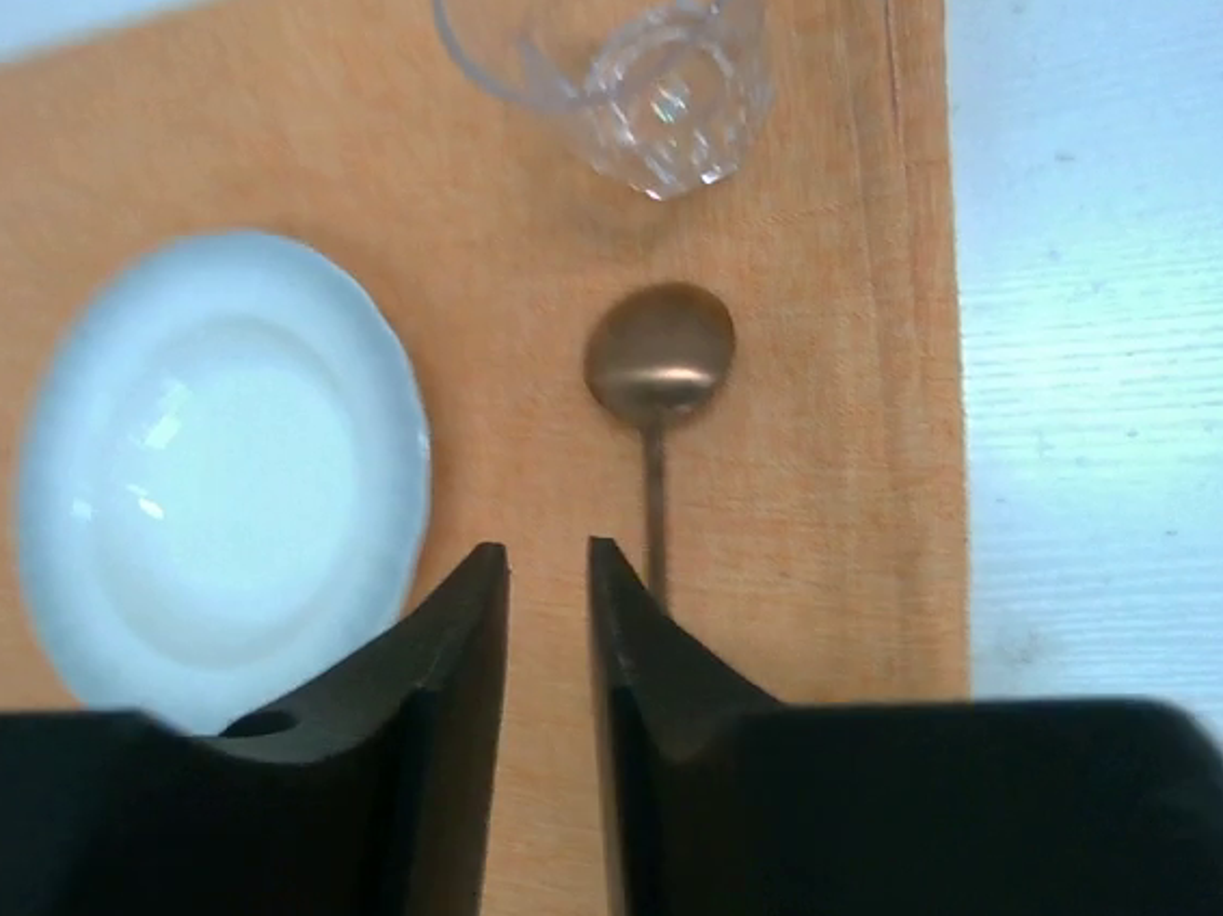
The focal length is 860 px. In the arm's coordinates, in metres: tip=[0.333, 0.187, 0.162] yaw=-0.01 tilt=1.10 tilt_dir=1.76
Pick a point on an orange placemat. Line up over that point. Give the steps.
Orange placemat: pixel (811, 487)
Going straight down, the gripper lands at: (711, 581)
Offset right in the picture ≈ 0.032 m
Offset up in the picture ≈ 0.026 m
Picture right, in the arm's axes = (cos(yaw), sin(yaw)) = (cos(-0.01), sin(-0.01)) = (1.000, -0.010)
Picture up, in the arm's axes = (-sin(yaw), cos(yaw)) = (0.010, 1.000)
Move = offset right × picture right + offset up × picture up = 0.032 × (1.000, -0.010) + 0.026 × (0.010, 1.000) = (0.032, 0.026) m
Goal = tip + move = (0.333, 0.187) + (0.032, 0.026) = (0.365, 0.213) m
Length of the move = √(0.032² + 0.026²) = 0.041 m
Lined up to begin with (within 0.02 m)? 0.041 ≥ 0.02, so no
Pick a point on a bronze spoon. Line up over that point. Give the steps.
Bronze spoon: pixel (660, 357)
Going straight down, the gripper lands at: (711, 581)
Offset right in the picture ≈ -0.008 m
Offset up in the picture ≈ 0.067 m
Picture right, in the arm's axes = (cos(yaw), sin(yaw)) = (cos(-0.01), sin(-0.01)) = (1.000, -0.010)
Picture up, in the arm's axes = (-sin(yaw), cos(yaw)) = (0.010, 1.000)
Move = offset right × picture right + offset up × picture up = -0.008 × (1.000, -0.010) + 0.067 × (0.010, 1.000) = (-0.007, 0.067) m
Goal = tip + move = (0.333, 0.187) + (-0.007, 0.067) = (0.326, 0.254) m
Length of the move = √((-0.007)² + 0.067²) = 0.067 m
Lined up to begin with (within 0.02 m)? 0.067 ≥ 0.02, so no
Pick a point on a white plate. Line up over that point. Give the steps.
White plate: pixel (214, 463)
Going straight down, the gripper lands at: (711, 581)
Offset right in the picture ≈ -0.187 m
Offset up in the picture ≈ 0.049 m
Picture right, in the arm's axes = (cos(yaw), sin(yaw)) = (cos(-0.01), sin(-0.01)) = (1.000, -0.010)
Picture up, in the arm's axes = (-sin(yaw), cos(yaw)) = (0.010, 1.000)
Move = offset right × picture right + offset up × picture up = -0.187 × (1.000, -0.010) + 0.049 × (0.010, 1.000) = (-0.187, 0.051) m
Goal = tip + move = (0.333, 0.187) + (-0.187, 0.051) = (0.146, 0.238) m
Length of the move = √((-0.187)² + 0.051²) = 0.194 m
Lined up to begin with (within 0.02 m)? 0.194 ≥ 0.02, so no
